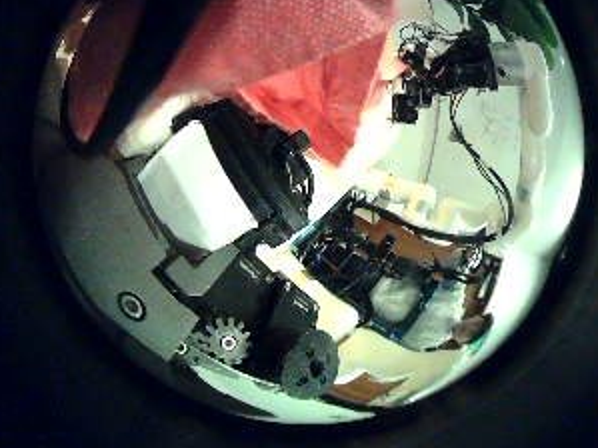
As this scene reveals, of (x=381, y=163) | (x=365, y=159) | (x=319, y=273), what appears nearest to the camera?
(x=365, y=159)

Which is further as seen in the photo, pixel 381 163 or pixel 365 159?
pixel 381 163

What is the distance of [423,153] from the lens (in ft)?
3.055

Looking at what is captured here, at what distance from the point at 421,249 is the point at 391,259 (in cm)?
139.8

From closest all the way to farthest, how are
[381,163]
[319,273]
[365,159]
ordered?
[365,159] → [319,273] → [381,163]

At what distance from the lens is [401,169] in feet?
4.023

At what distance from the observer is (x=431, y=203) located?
1.334ft

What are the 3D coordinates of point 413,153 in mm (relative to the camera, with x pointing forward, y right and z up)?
(999, 990, 497)

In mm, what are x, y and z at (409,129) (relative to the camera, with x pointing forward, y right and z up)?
(849, 891, 643)

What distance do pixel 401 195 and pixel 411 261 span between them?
0.496 meters

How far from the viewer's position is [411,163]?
109.1 cm

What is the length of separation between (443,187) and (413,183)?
3.530 feet

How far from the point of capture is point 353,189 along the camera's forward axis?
2.038ft

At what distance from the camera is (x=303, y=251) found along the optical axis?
0.659 metres

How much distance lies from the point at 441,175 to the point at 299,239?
4.329 feet

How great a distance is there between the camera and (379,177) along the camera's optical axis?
51.9 cm

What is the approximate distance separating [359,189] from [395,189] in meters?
0.162

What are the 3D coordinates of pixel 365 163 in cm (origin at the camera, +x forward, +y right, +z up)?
(50.2, 24.7, 20.7)

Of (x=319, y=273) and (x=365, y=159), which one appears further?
(x=319, y=273)

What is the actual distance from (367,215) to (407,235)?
1.745ft

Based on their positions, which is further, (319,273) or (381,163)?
(381,163)

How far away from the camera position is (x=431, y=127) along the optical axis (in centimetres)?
71.0

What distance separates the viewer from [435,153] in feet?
2.799
